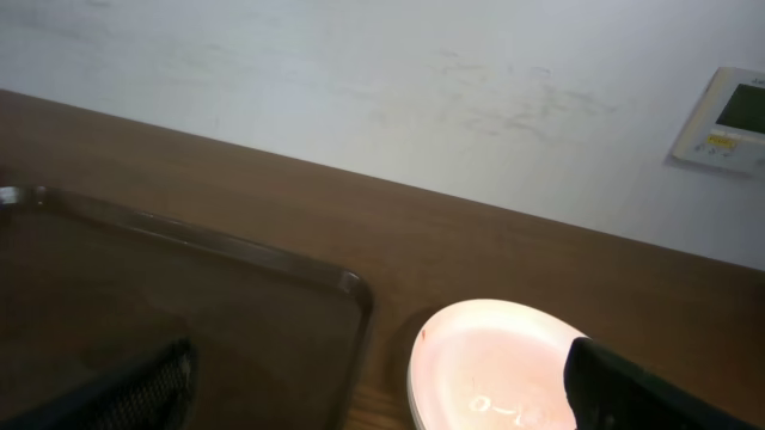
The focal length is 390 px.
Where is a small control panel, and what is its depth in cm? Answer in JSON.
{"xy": [723, 120], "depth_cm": 51.2}
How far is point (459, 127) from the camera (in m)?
0.580
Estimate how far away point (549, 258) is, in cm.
51.3
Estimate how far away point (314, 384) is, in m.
0.281
